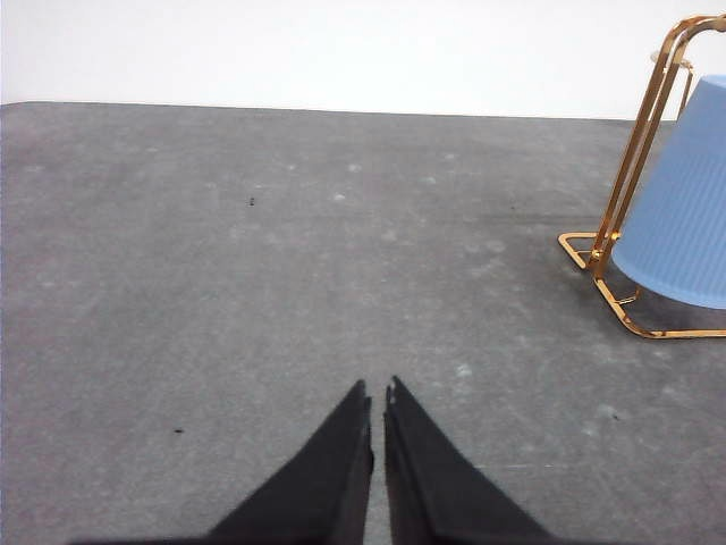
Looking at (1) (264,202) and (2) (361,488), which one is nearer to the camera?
(2) (361,488)

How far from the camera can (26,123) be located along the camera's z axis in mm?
601

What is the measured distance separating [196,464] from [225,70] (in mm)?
566

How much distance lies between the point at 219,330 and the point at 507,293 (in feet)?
0.637

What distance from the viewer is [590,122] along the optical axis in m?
0.718

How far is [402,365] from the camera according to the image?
0.971ft

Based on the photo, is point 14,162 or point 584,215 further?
point 14,162

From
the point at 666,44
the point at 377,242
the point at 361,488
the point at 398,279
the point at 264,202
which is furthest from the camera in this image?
the point at 264,202

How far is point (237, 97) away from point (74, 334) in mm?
468

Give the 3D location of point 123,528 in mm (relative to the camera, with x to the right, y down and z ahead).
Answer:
(-103, 103, 208)

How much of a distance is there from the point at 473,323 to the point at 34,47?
2.147 ft

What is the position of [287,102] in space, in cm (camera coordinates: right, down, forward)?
(-12.1, -22.7, 69.4)

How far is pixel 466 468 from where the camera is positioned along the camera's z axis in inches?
3.37

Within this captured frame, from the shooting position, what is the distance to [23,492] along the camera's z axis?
219 mm

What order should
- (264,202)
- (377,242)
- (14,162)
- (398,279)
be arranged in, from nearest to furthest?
(398,279), (377,242), (264,202), (14,162)

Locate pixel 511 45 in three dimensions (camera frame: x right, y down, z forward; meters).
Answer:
(0.172, -0.292, 0.671)

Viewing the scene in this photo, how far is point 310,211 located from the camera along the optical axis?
1.477 feet

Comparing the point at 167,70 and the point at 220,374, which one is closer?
the point at 220,374

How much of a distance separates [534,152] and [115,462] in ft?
1.736

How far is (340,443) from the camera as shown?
0.093 meters

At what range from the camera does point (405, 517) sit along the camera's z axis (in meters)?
0.087

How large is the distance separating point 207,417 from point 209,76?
1.777 feet

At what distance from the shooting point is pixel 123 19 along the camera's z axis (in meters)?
0.629
